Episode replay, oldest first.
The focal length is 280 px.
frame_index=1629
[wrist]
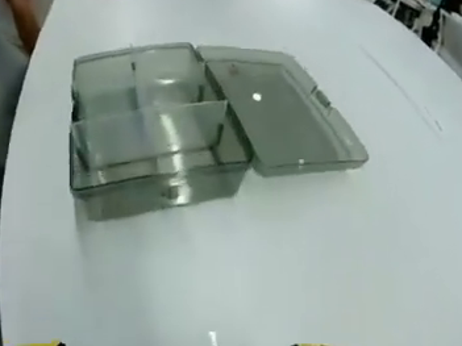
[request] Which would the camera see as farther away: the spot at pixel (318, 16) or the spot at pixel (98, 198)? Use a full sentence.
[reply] Of the spot at pixel (318, 16) and the spot at pixel (98, 198), the more remote from the camera is the spot at pixel (318, 16).
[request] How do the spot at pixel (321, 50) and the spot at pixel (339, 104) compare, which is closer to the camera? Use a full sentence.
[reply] Comparing the spot at pixel (321, 50) with the spot at pixel (339, 104), the nearer to the camera is the spot at pixel (339, 104).
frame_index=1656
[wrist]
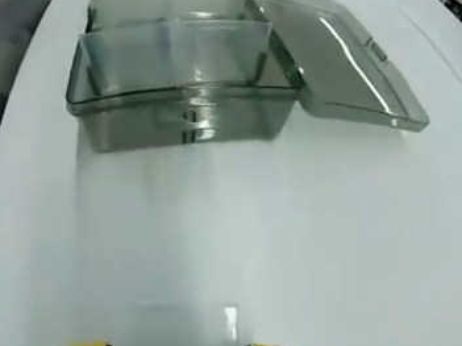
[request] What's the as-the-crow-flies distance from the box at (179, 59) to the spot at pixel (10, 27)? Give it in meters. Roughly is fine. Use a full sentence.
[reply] A straight line from the box at (179, 59) to the spot at pixel (10, 27) would be 0.23 m long.
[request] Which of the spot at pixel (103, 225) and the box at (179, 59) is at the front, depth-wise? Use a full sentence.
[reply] Between the spot at pixel (103, 225) and the box at (179, 59), the lens is nearest to the spot at pixel (103, 225).
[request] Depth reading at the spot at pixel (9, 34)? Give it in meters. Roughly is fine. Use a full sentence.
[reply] The spot at pixel (9, 34) is at a depth of 0.21 m.
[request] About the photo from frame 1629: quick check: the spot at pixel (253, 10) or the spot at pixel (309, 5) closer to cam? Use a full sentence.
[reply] Of the spot at pixel (253, 10) and the spot at pixel (309, 5), nearest the camera position is the spot at pixel (253, 10).
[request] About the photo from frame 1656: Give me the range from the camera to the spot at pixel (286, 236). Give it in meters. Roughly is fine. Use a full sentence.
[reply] The distance from the camera to the spot at pixel (286, 236) is 0.14 m.
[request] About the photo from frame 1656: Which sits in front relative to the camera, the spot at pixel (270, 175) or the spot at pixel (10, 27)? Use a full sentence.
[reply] Of the spot at pixel (270, 175) and the spot at pixel (10, 27), the camera is closer to the spot at pixel (270, 175).
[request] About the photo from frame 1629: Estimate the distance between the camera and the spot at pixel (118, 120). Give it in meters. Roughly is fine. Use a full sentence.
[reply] The z-distance from the camera to the spot at pixel (118, 120) is 0.18 m.
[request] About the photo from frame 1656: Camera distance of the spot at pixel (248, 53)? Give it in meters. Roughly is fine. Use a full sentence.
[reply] The camera sees the spot at pixel (248, 53) at a depth of 0.17 m.
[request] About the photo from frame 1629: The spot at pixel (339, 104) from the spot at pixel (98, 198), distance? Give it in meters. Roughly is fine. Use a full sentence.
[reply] In the real scene, the spot at pixel (339, 104) and the spot at pixel (98, 198) are separated by 0.30 m, point to point.
